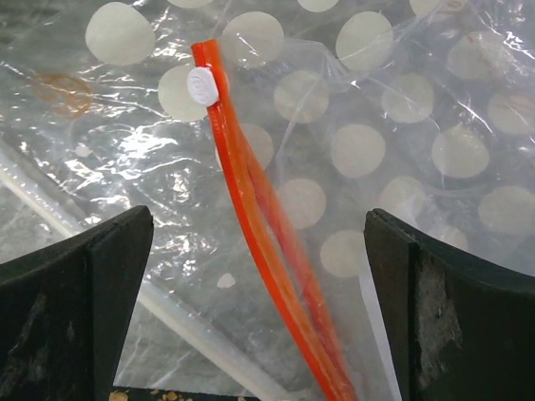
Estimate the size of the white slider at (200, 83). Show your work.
Actual span ≈ 1.6 cm
Opposite edges: (195, 67), (208, 106)
Span in pixels = √((208 - 195)² + (106 - 67)²) = 41 px
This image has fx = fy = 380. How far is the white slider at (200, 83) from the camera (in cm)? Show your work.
Depth = focal length × actual span / span in pixels = 380 × 1.6 / 41 = 14.8 cm
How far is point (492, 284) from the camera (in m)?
0.071
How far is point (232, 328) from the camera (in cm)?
22.0
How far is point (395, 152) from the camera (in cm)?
21.5
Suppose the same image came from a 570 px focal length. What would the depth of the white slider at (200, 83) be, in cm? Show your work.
Depth = focal length × actual span / span in pixels = 570 × 1.6 / 41 = 22.2 cm
